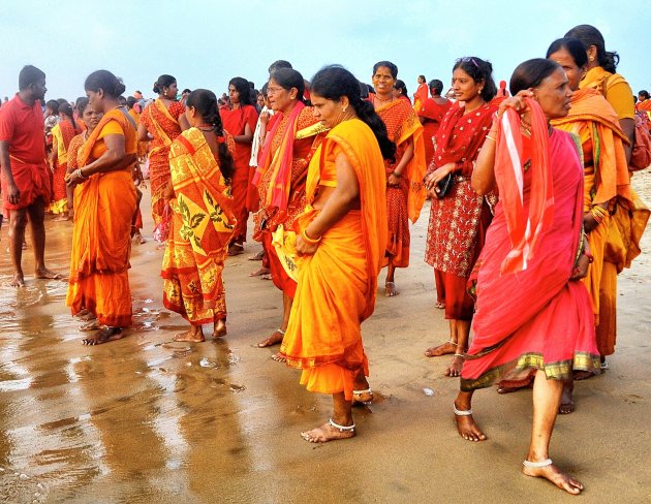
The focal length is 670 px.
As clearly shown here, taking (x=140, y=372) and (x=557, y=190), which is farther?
(x=140, y=372)

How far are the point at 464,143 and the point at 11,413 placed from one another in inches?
119

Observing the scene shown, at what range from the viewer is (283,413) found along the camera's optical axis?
3.62 meters

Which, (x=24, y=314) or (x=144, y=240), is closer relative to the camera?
(x=24, y=314)

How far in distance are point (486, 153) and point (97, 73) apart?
339cm

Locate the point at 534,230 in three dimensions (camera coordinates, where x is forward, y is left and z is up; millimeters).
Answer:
(2670, -829, 84)

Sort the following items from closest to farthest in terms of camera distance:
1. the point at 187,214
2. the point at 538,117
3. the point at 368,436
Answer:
the point at 538,117
the point at 368,436
the point at 187,214

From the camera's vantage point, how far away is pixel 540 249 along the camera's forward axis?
2803 mm

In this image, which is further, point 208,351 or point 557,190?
point 208,351

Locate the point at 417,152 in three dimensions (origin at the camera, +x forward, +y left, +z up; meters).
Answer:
(5.98, -0.82, 0.89)

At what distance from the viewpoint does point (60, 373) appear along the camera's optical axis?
4375 mm

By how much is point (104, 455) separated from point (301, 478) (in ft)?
3.20

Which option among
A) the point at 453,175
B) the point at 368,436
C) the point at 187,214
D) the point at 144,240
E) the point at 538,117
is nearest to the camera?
the point at 538,117

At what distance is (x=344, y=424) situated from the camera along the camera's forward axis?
3271 millimetres

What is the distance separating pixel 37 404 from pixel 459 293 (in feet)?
8.41

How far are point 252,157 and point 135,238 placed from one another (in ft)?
9.95

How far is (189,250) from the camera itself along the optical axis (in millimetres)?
4918

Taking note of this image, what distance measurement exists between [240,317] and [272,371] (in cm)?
136

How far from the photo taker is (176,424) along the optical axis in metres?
3.52

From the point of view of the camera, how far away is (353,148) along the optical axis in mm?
3111

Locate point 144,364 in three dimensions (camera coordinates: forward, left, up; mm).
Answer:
(4504, 1212, -749)

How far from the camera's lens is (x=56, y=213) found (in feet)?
39.0

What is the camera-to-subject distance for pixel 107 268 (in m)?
5.12
